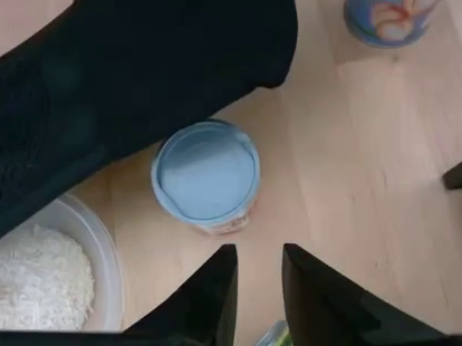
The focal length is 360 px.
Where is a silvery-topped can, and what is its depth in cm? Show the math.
Position in the image: (388, 13)
Opposite edges: (346, 18), (429, 18)
Apparent span = 429 - 346 = 83 px
Actual span: about 5.7 cm
Depth = focal length * actual span / apparent span = 360 * 5.7 / 83 = 24.7 cm
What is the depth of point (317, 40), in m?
0.286
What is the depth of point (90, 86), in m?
0.218
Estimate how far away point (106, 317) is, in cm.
25.5
